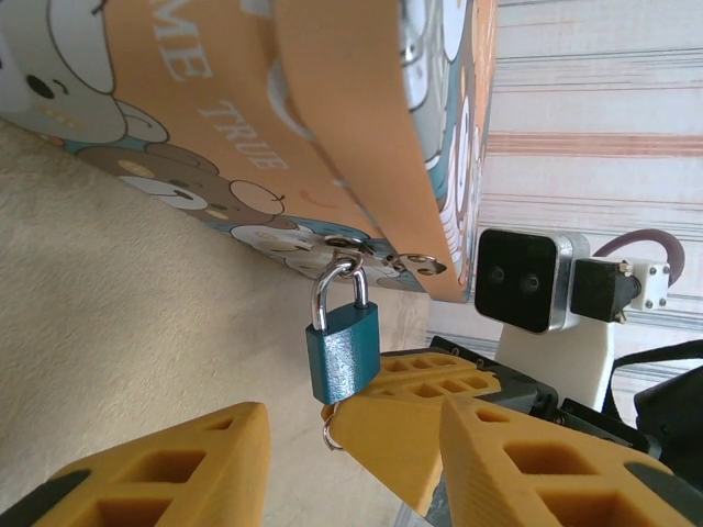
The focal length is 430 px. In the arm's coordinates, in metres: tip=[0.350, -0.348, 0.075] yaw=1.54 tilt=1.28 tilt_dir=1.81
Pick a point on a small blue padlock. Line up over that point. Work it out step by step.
Small blue padlock: at (343, 354)
Where the gripper would land: (144, 378)
Error right in the picture ≈ 0.029 m
Error up in the picture ≈ 0.001 m
Picture right, in the arm's axes = (cos(yaw), sin(yaw)) = (cos(1.54), sin(1.54)) = (0.031, 1.000)
Picture up, in the arm's axes = (-sin(yaw), cos(yaw)) = (-1.000, 0.031)
Move = error right · picture right + error up · picture up = 0.029 · (0.031, 1.000) + 0.001 · (-1.000, 0.031) = (0.000, 0.029) m
Goal = tip + move = (0.350, -0.348) + (0.000, 0.029) = (0.350, -0.319) m
Distance to move = √(0.000² + 0.029²) = 0.029 m
Lined up before moving (within 0.02 m)? 0.029 ≥ 0.02, so no
